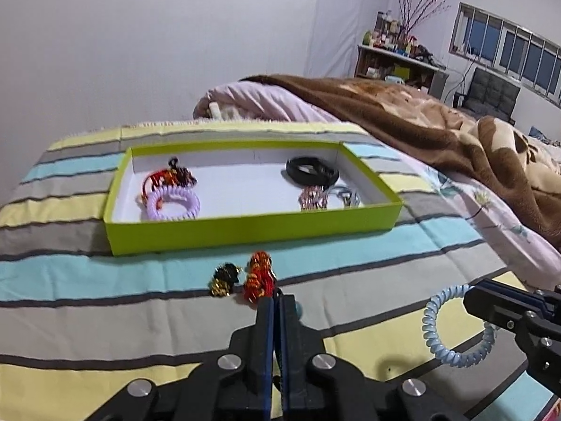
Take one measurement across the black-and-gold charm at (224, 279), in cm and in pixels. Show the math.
Actual size ≈ 2.7 cm
Opposite edges: (216, 296), (232, 264)
Size in pixels = √((232 - 216)² + (296 - 264)²) = 36 px
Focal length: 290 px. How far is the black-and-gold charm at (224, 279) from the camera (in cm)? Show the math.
Depth = focal length · actual size / size in pixels = 290 · 2.7 / 36 = 21.8 cm
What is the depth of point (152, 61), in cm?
108.6
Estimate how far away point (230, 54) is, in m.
1.351
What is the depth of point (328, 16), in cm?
164.1
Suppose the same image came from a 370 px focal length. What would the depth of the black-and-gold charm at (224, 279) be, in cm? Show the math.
Depth = focal length · actual size / size in pixels = 370 · 2.7 / 36 = 27.8 cm
